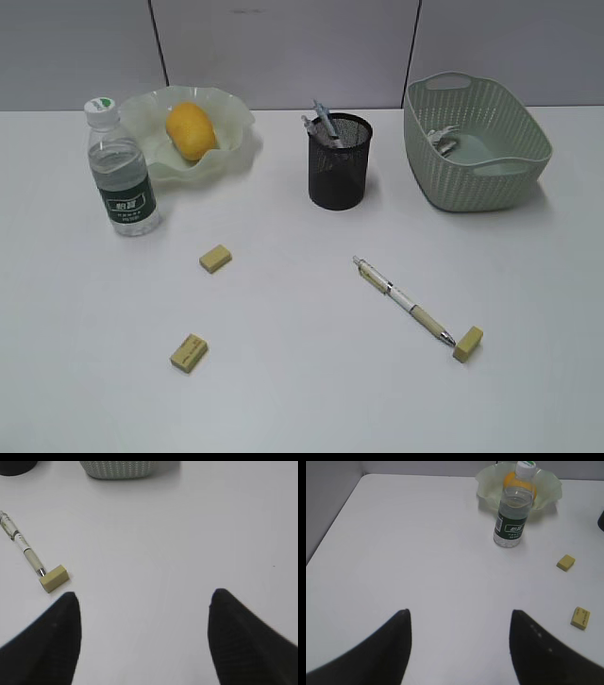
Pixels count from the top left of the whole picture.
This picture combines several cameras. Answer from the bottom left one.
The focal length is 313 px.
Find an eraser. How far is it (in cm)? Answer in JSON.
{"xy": [53, 578], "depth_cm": 37.0}
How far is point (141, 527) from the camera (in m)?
0.443
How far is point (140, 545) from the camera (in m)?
0.423
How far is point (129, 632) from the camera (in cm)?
35.0
